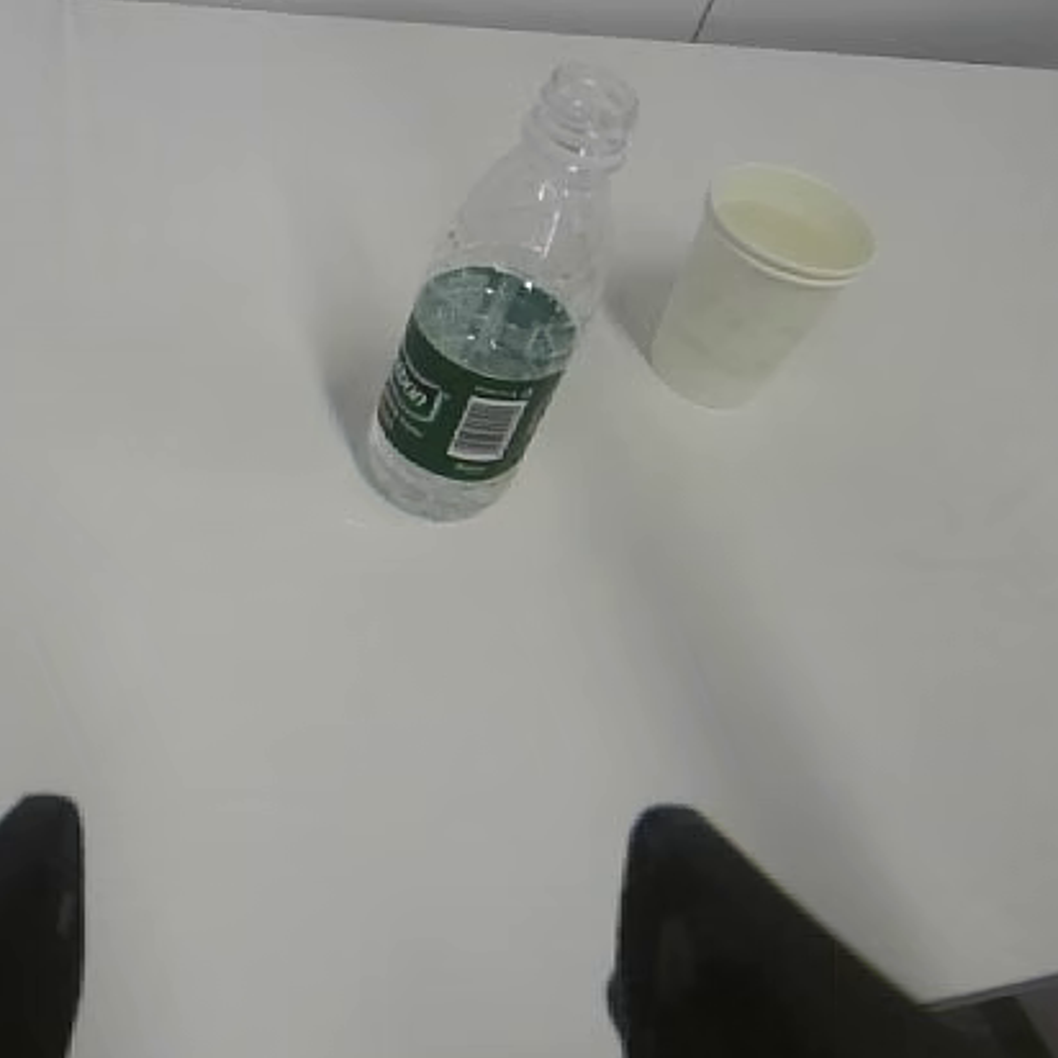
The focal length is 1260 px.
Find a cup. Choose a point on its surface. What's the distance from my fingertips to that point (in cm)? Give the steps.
Where the fingertips would meet: pixel (368, 860), depth ≈ 12.0 cm
Cup: pixel (753, 281), depth ≈ 51.2 cm
Ahead = object depth - fingertip depth = 51.2 - 12.0 = 39.2 cm
Right of the fingertips ≈ 16.3 cm
Down from the fingertips ≈ -13.1 cm
Distance = sqrt(ahead^2 + right^2 + down^2) = sqrt(39.2^2 + 16.3^2 + (-13.1)^2) = 44.4 cm
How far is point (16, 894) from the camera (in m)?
0.10
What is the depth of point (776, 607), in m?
0.49
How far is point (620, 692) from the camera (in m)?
0.45
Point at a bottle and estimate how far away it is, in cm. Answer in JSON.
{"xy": [496, 365], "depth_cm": 42.6}
